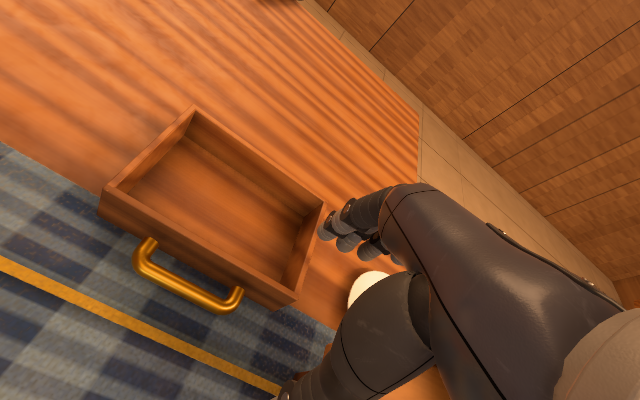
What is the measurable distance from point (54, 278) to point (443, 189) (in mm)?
2695

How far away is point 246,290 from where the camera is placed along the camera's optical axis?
35.6 centimetres

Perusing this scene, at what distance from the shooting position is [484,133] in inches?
134.91

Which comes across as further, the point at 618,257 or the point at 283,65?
the point at 618,257

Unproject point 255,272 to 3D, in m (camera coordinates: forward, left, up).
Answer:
(0.330, 0.068, -0.076)

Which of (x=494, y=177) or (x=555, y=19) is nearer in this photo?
(x=555, y=19)

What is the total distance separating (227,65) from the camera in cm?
56.2

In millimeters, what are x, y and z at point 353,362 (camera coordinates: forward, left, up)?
(101, -11, -52)

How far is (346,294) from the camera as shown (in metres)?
0.474

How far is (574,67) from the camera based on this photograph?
2.800 meters

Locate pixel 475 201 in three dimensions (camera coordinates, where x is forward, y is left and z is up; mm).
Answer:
(2930, -1457, -14)

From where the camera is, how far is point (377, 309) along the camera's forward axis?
9.6 centimetres

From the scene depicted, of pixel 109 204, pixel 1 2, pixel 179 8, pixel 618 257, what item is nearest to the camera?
pixel 109 204

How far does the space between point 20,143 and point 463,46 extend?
10.959 ft

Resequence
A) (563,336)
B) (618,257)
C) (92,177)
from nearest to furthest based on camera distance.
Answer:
1. (563,336)
2. (92,177)
3. (618,257)

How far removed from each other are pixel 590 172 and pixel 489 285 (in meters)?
4.488

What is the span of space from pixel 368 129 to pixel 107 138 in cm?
54.6

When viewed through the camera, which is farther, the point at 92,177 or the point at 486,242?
the point at 92,177

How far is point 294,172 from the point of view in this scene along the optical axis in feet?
1.751

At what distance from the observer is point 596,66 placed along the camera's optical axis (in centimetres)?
275.6

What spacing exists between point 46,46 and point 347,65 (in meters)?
0.658

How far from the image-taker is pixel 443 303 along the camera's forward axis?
0.081 m

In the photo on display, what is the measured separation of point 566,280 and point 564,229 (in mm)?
5091
